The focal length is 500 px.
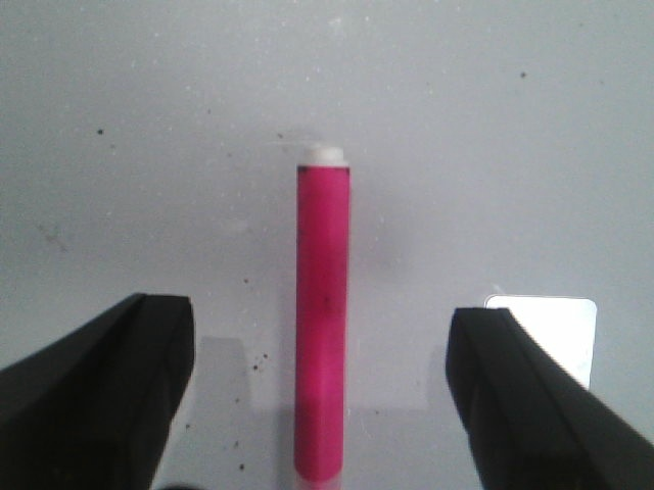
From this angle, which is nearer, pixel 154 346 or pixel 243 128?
pixel 154 346

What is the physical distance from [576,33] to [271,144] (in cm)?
9.8

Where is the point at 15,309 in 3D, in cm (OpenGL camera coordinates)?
(-10.1, -2.8, -16.3)

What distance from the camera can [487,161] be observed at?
15.6 centimetres

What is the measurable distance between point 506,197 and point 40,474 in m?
0.137

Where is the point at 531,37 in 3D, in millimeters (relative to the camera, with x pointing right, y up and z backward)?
(62, 56, -153)

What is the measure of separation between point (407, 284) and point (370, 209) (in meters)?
0.027

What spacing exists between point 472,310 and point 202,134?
97 mm

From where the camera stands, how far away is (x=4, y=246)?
161mm

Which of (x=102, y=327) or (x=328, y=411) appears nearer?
(x=102, y=327)

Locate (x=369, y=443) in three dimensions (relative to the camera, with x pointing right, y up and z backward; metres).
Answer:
(0.014, -0.073, -0.166)

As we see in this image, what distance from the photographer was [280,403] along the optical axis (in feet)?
0.542

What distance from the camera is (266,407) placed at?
0.166 m

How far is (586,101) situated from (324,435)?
0.424ft

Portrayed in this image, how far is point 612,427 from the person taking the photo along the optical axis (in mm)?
74

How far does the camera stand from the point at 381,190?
0.518ft

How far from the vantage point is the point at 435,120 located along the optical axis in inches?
6.12

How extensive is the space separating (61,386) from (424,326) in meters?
0.113

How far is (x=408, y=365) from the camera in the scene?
0.163 meters

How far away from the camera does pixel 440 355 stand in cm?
16.3

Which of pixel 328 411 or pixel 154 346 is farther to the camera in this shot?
pixel 328 411
